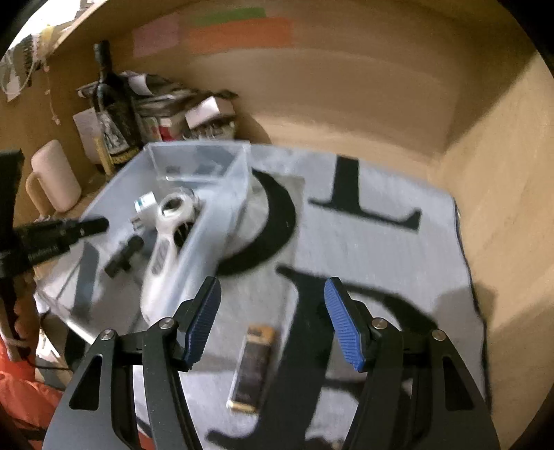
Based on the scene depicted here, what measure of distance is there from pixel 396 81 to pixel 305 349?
413 mm

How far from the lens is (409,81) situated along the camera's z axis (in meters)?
0.24

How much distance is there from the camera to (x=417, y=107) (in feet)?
0.89

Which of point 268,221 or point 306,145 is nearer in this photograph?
point 268,221

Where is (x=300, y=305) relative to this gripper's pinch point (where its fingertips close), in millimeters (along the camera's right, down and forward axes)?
(26, 35, 63)

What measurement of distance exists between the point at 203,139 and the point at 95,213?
228 millimetres

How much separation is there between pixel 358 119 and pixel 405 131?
96 millimetres

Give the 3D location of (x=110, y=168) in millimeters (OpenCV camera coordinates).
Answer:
(-365, -138, 368)

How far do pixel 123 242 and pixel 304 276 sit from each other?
9.34 inches

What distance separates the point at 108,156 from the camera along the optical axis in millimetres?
352

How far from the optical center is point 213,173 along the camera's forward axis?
0.29m

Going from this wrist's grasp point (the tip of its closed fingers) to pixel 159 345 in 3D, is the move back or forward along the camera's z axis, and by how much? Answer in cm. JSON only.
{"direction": "back", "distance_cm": 7.1}

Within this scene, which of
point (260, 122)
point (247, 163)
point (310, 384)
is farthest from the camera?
point (260, 122)

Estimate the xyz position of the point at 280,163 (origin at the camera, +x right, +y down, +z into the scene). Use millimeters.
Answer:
(14, -111, 348)

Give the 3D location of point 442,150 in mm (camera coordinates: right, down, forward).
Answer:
(336, -155, 299)

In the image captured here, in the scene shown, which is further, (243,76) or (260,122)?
(260,122)

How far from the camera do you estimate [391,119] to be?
31.0 cm

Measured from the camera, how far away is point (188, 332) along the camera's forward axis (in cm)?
6.9

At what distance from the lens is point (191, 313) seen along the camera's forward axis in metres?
0.08

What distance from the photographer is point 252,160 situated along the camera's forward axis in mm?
353

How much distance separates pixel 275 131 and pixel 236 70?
154 millimetres

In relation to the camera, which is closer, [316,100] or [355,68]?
[355,68]

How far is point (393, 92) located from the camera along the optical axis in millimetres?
272

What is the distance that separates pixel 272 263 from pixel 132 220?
0.610ft

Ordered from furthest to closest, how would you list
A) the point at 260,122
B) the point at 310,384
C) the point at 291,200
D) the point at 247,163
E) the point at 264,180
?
the point at 260,122
the point at 264,180
the point at 291,200
the point at 247,163
the point at 310,384

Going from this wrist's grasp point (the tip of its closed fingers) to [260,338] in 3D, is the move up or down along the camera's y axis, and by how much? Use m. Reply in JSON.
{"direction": "down", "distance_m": 0.054}

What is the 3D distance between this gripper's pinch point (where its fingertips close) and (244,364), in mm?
77
